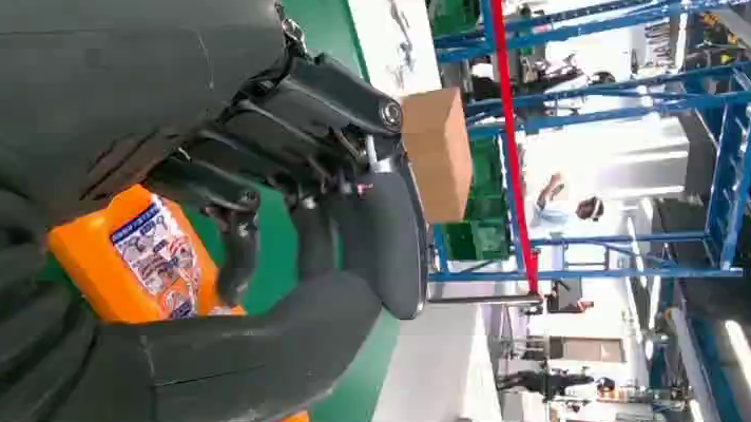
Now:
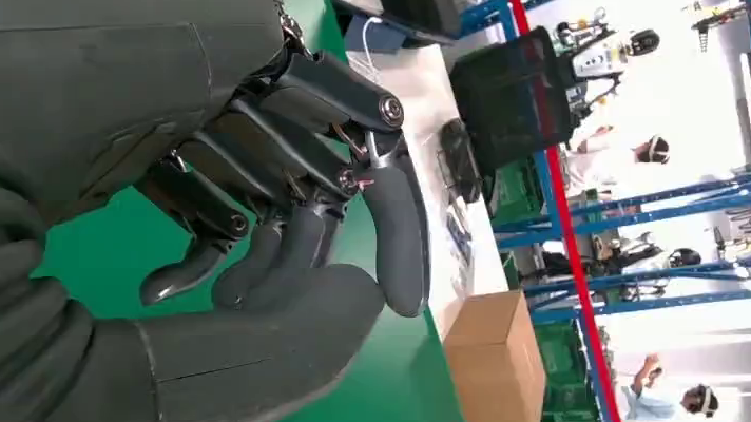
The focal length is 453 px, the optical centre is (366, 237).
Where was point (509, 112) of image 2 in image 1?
out of view
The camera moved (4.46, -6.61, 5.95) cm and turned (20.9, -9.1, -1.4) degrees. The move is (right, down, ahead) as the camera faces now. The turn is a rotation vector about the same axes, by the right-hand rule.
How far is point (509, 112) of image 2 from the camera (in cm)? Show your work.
Same point in image 1: out of view, so can't triangulate
Depth ≈ 190.3 cm
